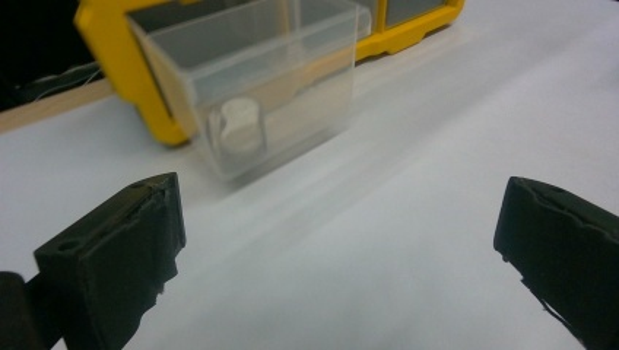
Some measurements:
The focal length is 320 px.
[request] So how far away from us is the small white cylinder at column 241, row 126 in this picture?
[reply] around 0.193 m
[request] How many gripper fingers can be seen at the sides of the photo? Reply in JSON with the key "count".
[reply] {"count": 2}
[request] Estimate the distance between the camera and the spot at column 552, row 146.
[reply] around 0.247 m
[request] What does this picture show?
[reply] Two dark gripper fingers are over a white surface, with a clear plastic drawer holding a small white object in front of a yellow frame.
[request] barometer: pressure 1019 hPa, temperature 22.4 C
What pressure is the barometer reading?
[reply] The barometer reads 1019 hPa.
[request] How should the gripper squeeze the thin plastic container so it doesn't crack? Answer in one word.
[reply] Gently
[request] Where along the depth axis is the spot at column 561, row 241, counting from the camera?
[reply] around 0.069 m
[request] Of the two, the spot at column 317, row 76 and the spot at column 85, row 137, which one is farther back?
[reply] the spot at column 85, row 137
